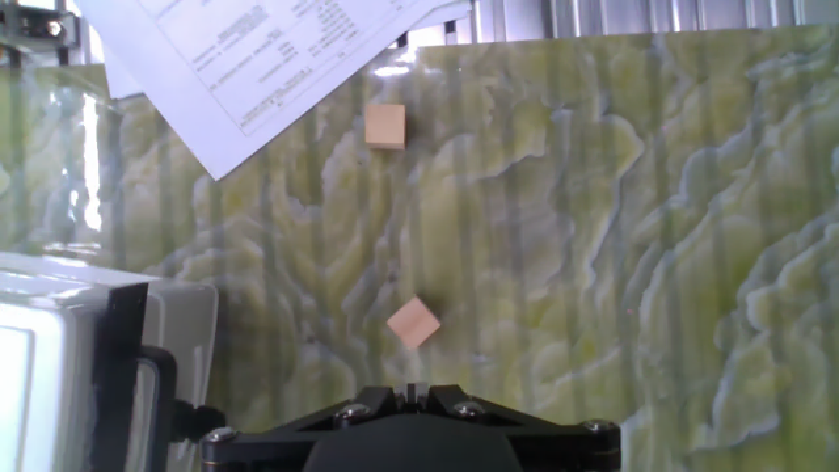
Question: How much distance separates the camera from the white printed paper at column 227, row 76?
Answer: 48.0 cm

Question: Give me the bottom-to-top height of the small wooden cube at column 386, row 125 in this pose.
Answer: 3.0 cm

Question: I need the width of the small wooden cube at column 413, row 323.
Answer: 2.8 cm

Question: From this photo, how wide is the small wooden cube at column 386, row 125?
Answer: 3.0 cm

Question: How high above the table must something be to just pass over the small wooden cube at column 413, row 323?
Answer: 2.9 cm

